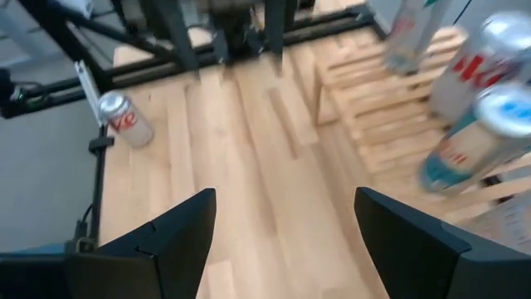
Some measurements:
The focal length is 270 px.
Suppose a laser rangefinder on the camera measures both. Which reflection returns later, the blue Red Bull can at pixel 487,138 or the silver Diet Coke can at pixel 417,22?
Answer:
the silver Diet Coke can
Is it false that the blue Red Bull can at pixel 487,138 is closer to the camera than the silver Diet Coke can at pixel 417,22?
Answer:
no
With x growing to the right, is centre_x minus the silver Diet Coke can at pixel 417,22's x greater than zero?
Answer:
no
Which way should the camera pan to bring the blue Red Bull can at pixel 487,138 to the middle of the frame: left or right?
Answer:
right
